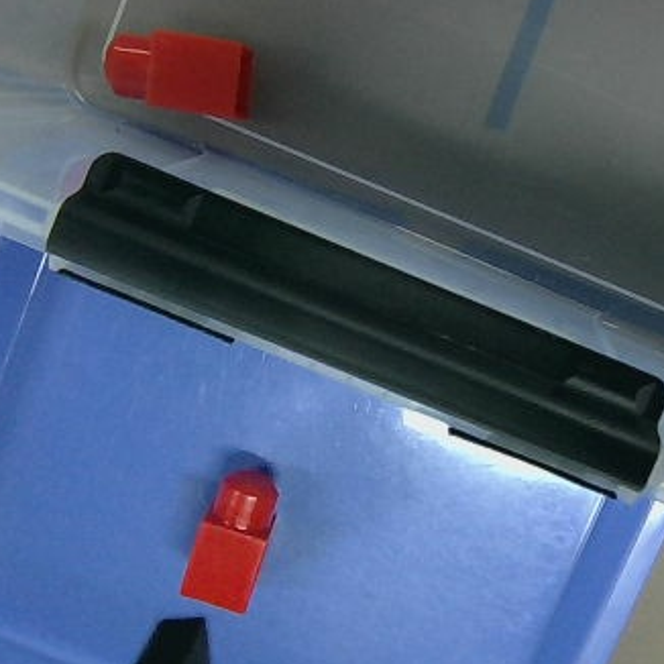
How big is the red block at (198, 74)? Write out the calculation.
Physical span ≈ 6.1 cm
Opposite edges: (104, 58), (251, 83)
Span in the image = √((251 - 104)² + (83 - 58)²) = 149 px
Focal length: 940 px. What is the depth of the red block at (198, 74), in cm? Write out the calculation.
Distance = focal length · physical span / span in the image = 940 · 6.1 / 149 = 38.5 cm
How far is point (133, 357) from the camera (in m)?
0.439
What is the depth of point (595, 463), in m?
0.266
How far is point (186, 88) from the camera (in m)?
0.388
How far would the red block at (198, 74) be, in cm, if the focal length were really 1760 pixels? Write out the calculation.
Distance = focal length · physical span / span in the image = 1760 · 6.1 / 149 = 72.1 cm
